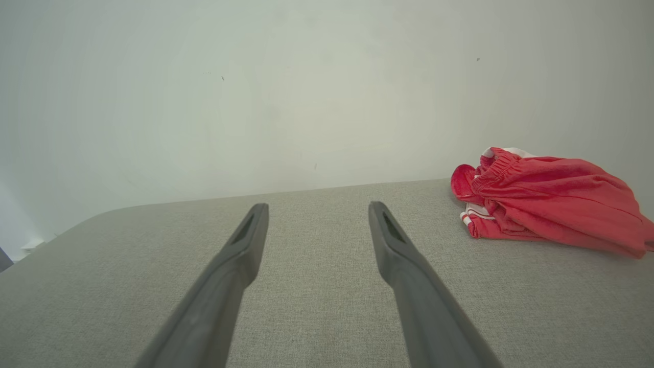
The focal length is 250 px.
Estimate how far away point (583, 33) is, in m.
0.481
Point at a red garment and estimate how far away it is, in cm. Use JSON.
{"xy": [539, 198], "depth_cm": 28.7}
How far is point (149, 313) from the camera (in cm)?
27.3
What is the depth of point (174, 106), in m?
0.643
